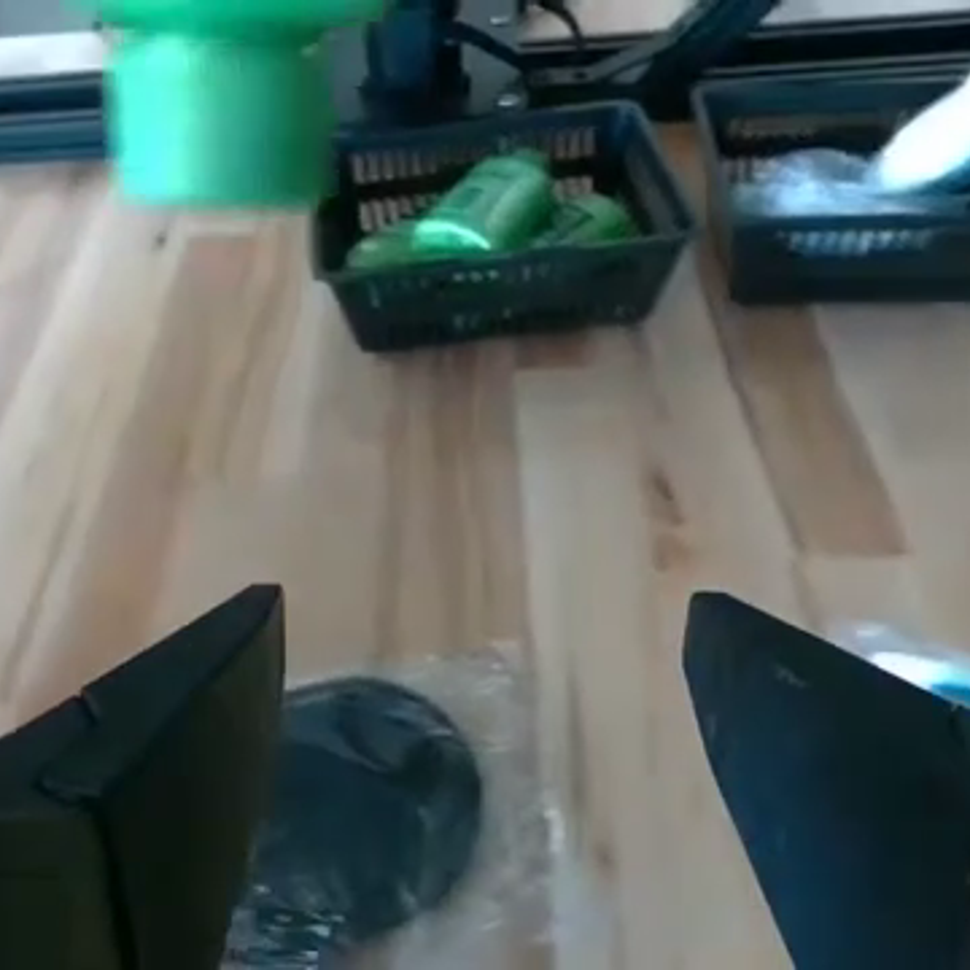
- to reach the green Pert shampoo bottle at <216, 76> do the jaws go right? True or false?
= False.
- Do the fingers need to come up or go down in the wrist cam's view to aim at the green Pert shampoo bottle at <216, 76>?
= up
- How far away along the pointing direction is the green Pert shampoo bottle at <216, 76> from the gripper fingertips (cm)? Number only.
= 0.8
